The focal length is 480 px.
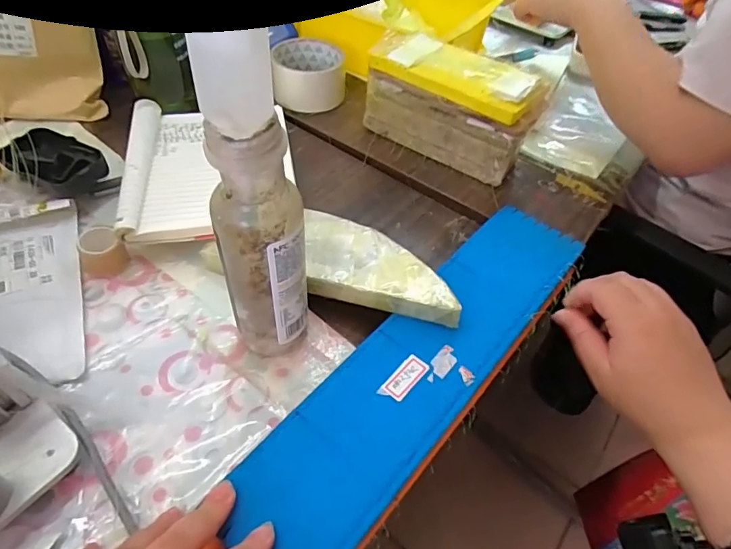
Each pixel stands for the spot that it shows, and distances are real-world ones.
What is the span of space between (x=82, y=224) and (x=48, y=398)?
0.575 ft

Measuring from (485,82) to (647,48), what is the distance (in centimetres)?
16.1

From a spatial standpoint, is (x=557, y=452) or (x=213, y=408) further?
(x=557, y=452)

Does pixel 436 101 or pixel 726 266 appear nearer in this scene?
pixel 436 101

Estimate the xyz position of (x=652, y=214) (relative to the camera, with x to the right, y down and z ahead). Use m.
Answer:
(0.360, -0.075, 0.609)

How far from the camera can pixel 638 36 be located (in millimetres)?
463

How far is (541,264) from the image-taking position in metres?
0.397

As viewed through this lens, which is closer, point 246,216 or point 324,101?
point 246,216

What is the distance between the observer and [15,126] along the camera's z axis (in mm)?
503

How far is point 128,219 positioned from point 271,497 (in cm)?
24.1

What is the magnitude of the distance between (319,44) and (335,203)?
0.220m

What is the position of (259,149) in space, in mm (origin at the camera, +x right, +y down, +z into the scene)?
(-51, -60, 234)

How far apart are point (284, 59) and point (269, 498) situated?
1.555ft

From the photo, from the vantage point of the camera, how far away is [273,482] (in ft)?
0.926

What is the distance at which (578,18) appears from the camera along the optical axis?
0.505m

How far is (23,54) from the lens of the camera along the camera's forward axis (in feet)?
1.547

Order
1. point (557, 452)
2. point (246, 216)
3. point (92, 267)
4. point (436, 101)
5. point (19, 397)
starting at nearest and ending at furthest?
1. point (246, 216)
2. point (19, 397)
3. point (92, 267)
4. point (436, 101)
5. point (557, 452)

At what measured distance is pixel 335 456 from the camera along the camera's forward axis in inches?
11.61

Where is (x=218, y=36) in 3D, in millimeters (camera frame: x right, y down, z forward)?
(-61, -99, 201)

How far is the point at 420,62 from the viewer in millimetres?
457

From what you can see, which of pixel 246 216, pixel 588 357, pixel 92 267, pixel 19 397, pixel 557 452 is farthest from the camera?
pixel 557 452

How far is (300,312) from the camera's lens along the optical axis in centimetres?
33.3

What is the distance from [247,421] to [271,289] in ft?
0.320
